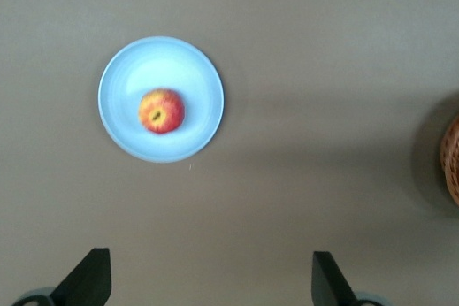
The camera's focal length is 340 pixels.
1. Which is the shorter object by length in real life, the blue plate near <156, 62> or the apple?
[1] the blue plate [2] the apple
[2]
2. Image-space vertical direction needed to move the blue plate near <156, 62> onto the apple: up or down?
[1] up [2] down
[2]
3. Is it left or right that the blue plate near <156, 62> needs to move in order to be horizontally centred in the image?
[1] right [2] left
[1]
